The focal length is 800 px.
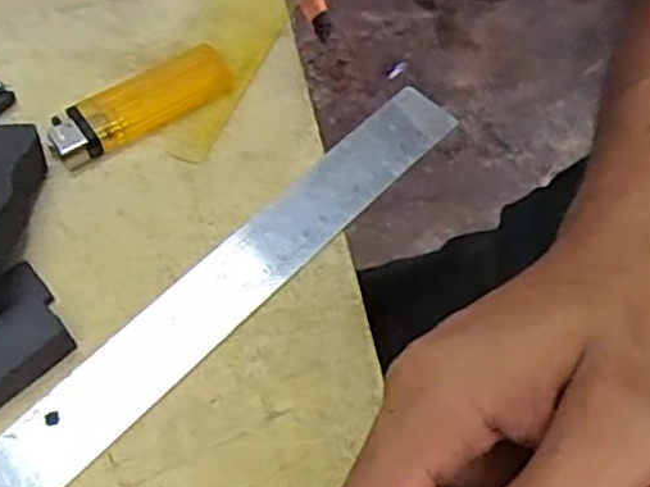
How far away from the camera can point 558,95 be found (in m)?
1.24

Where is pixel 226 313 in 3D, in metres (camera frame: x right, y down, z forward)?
(-0.037, 0.026, 0.297)

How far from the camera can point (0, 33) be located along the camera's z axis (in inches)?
14.74

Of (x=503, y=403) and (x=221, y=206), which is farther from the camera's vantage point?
(x=221, y=206)

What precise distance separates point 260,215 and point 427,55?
105.4 cm

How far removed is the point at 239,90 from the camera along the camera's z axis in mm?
354

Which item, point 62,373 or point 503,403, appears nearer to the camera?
point 503,403

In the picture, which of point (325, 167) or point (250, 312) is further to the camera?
point (325, 167)

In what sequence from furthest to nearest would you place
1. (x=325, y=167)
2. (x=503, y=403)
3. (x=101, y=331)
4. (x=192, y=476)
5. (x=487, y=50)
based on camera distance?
(x=487, y=50), (x=325, y=167), (x=101, y=331), (x=192, y=476), (x=503, y=403)

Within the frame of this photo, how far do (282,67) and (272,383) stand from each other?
0.492 ft

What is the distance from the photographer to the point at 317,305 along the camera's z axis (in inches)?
11.79

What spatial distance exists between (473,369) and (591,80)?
116.4cm

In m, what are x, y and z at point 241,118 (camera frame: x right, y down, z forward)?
(-0.036, -0.054, 0.346)

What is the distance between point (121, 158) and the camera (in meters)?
0.34

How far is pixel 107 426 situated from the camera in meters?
0.28

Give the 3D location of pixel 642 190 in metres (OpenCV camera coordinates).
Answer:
(0.087, -0.015, 0.220)

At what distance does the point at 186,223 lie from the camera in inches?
12.57

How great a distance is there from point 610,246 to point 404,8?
1238 mm

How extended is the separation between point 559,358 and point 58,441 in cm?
17.5

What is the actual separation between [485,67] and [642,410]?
1166 millimetres

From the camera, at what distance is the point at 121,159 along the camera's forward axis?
33.6 centimetres

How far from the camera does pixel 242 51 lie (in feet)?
1.20

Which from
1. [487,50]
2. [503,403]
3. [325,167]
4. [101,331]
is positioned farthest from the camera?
[487,50]
